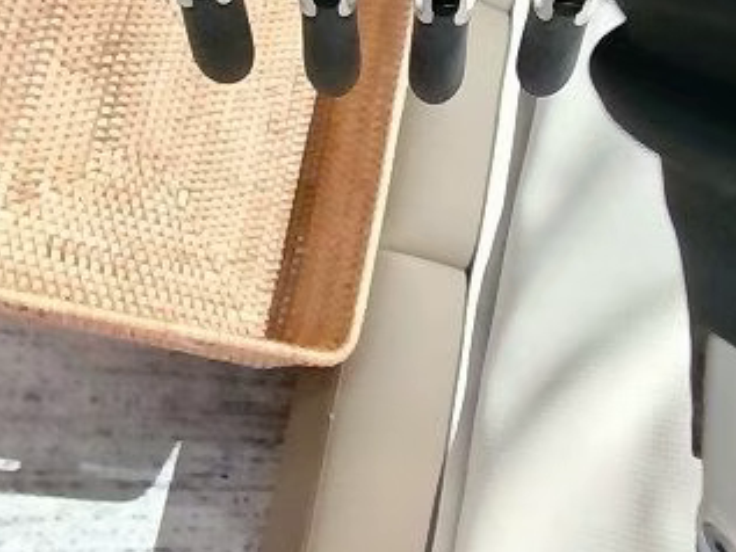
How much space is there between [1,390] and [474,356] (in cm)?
35.8

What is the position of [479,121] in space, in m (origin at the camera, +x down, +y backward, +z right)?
(-0.108, -0.498, 0.077)

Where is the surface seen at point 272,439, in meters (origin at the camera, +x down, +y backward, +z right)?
(0.145, -0.656, -0.085)

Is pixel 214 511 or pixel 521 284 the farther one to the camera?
pixel 214 511

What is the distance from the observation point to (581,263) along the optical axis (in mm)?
435

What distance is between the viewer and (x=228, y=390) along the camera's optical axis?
64.0 cm

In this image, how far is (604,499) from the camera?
39.2cm

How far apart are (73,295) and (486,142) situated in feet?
0.957

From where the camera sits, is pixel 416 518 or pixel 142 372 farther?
pixel 142 372

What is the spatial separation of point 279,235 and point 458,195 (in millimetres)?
142

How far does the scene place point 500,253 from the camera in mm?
483

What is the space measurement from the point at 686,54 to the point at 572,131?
0.438 meters

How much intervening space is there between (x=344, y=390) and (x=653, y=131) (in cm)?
41.4

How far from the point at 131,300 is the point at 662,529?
34.5cm

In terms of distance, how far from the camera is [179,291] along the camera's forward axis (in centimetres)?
50.3

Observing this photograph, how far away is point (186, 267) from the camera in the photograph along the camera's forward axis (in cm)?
50.8

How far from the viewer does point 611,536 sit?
387 millimetres

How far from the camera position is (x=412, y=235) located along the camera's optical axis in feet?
1.567

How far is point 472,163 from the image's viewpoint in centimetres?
49.2

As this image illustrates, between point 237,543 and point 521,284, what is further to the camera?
point 237,543

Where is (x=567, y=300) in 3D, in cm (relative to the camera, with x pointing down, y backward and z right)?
(1.4, -43.3, 11.9)
